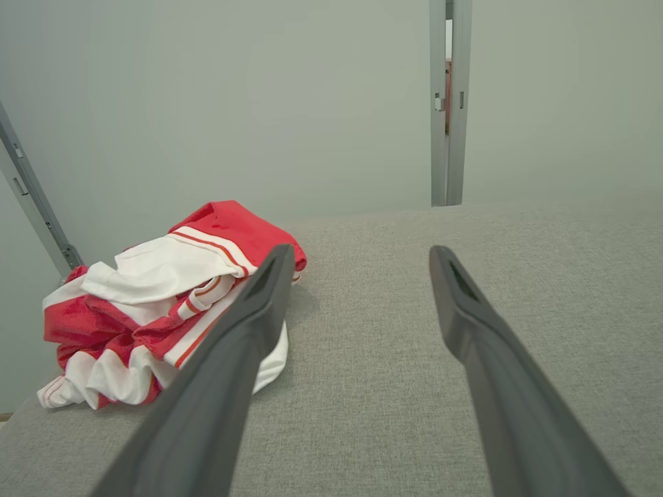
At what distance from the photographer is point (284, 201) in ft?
2.709

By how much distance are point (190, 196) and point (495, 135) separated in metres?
0.725

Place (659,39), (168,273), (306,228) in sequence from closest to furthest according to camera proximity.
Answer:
(168,273)
(306,228)
(659,39)

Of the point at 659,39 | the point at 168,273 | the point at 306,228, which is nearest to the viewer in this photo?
the point at 168,273

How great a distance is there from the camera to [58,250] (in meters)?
0.713

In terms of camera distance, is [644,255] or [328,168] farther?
[328,168]

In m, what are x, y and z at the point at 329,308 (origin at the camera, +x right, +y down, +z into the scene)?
(-0.001, 0.057, 0.318)

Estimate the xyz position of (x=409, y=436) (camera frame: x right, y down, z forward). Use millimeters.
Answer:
(49, 119, 211)

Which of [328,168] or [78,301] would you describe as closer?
[78,301]

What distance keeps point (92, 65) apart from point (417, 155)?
28.21 inches

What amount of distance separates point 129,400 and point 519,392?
26.5 centimetres

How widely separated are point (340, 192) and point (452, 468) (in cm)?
66.7

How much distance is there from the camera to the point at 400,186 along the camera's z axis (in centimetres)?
78.9

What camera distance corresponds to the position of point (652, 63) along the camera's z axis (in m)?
0.617

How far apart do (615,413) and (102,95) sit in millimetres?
961

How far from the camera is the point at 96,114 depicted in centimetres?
74.8

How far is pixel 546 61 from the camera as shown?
63.6 centimetres

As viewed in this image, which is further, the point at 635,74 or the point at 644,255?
the point at 635,74

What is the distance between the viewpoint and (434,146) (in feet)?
2.420

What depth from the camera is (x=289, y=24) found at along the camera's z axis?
2.105 feet

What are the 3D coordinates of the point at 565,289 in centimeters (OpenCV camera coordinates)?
(21.0, 3.7, 28.9)

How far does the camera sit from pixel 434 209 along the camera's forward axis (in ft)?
1.594

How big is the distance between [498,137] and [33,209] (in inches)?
38.27
